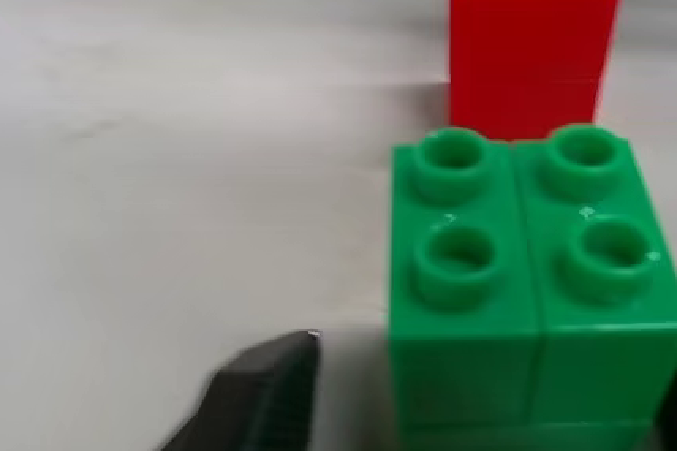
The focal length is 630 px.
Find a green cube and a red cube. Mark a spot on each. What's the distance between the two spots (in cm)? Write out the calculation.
Green cube: at (529, 301), depth ~ 6.8 cm
Red cube: at (532, 24), depth ~ 11.6 cm
Offset in the image plane ~ 5.4 cm
Depth offset = 11.6 - 6.8 = 4.8 cm
Distance = sqrt(offset in the image plane**2 + depth offset**2) = sqrt(5.4**2 + 4.8**2) = 7.2 cm
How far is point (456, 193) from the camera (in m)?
0.077
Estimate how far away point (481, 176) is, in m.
0.077
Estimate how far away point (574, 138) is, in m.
0.082
